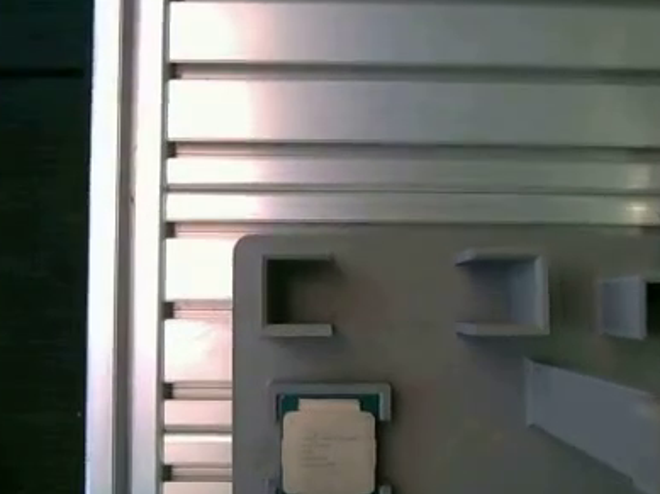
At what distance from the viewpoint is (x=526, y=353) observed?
1.069 feet

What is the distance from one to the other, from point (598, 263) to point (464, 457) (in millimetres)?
115

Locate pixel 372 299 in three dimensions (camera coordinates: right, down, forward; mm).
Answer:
(21, 26, 327)

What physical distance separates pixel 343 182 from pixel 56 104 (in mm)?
1009

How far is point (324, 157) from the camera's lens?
0.34 metres

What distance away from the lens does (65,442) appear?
113.7cm

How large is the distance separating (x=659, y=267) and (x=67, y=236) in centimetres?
104.6

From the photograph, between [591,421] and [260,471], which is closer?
[591,421]

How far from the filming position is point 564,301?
0.33m

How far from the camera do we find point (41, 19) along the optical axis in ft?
3.97

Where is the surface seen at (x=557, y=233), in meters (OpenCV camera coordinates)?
(0.114, -0.007, 0.338)

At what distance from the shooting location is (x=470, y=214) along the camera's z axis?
1.108ft

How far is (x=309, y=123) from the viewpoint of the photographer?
1.114ft

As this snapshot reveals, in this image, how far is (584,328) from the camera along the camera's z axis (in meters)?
0.33

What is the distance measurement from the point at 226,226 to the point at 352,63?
0.10 m

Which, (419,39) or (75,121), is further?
(75,121)

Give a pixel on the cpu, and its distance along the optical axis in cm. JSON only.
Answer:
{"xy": [328, 450], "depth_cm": 30.5}

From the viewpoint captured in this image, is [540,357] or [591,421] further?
[540,357]
